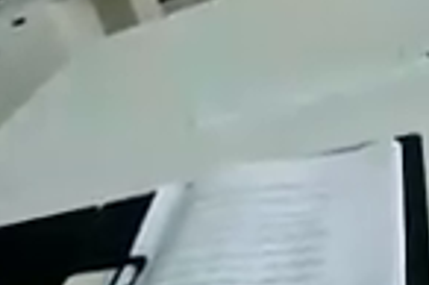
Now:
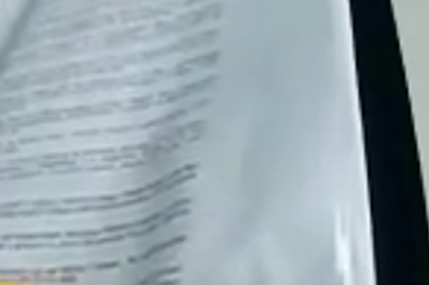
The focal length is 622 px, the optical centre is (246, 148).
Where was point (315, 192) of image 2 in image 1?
out of view
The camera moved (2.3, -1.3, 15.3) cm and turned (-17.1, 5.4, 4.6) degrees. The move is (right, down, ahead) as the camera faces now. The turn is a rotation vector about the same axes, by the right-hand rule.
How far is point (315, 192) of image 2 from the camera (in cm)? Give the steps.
In image 1: out of view, so can't triangulate
Depth ≈ 16.9 cm
